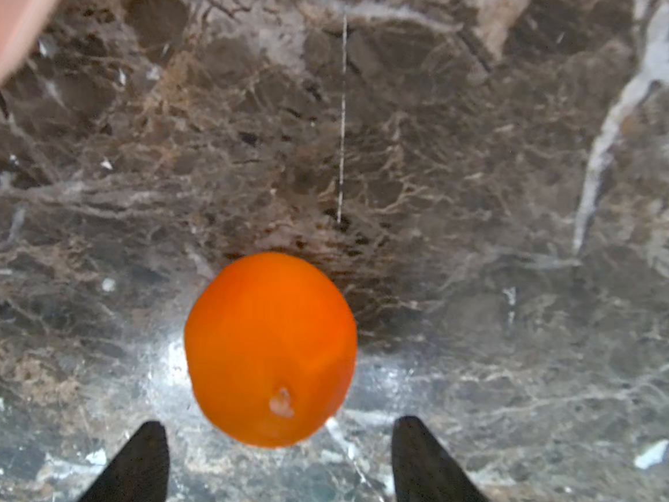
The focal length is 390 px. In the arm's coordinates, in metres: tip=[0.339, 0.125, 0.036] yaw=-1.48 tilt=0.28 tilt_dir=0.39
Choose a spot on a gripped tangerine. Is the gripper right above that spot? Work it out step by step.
Gripped tangerine: at (271, 335)
Spot straight below the gripper: (276, 439)
Error right in the image ≈ -0.001 m
Error up in the image ≈ 0.027 m
Image right, in the arm's axes = (cos(yaw), sin(yaw)) = (cos(-1.48), sin(-1.48)) = (0.091, -0.996)
Image up, in the arm's axes = (-sin(yaw), cos(yaw)) = (0.996, 0.091)
Move = error right × image right + error up × image up = -0.001 × (0.091, -0.996) + 0.027 × (0.996, 0.091) = (0.027, 0.003) m
Target = tip + move = (0.339, 0.125) + (0.027, 0.003) = (0.366, 0.128) m
Length of the move = √(0.027² + 0.003²) = 0.027 m
Lined up (within 0.02 m)? 0.027 ≥ 0.02, so no
